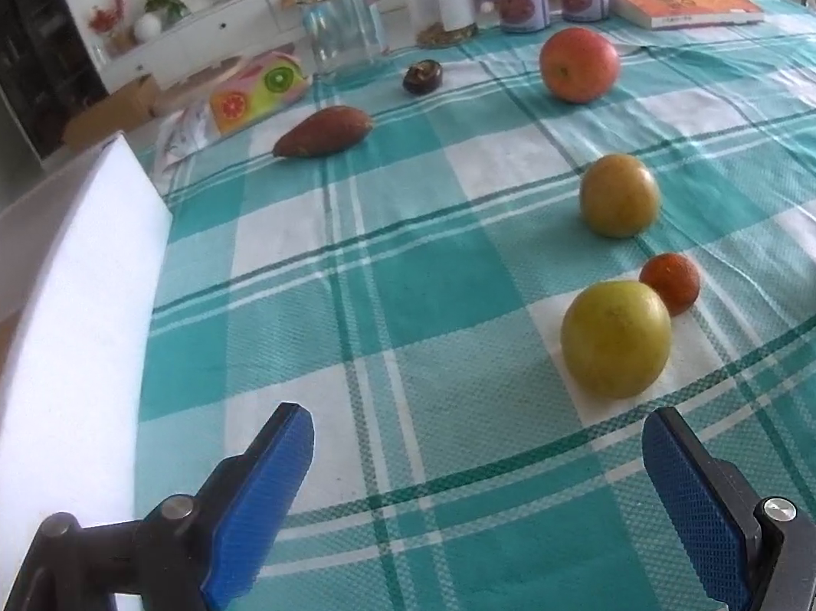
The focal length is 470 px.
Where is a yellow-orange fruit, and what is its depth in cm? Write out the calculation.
Location: (619, 194)
Edges: (620, 153), (620, 239)
Size in the image = 239 − 153 = 86 px
Real size ≈ 4.9 cm
Depth = focal length × real size / size in the image = 470 × 4.9 / 86 = 26.8 cm
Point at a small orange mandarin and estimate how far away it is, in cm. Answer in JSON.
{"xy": [670, 281], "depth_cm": 21.8}
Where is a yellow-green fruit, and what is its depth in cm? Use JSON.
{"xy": [617, 338], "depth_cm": 18.4}
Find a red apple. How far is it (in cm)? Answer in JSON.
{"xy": [578, 64], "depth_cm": 35.1}
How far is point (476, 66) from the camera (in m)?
0.47
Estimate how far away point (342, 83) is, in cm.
49.7
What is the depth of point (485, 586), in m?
0.16
